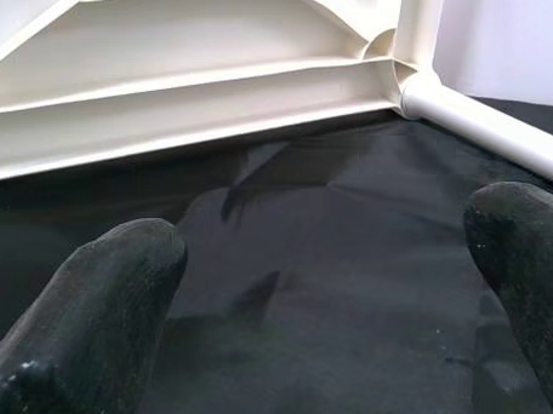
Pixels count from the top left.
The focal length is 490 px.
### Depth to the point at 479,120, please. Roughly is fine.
Around 42 cm.

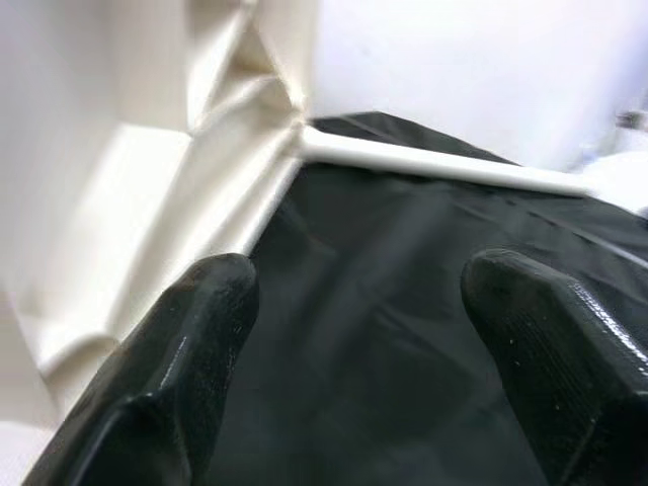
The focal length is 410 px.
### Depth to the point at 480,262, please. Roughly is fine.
Around 9 cm.

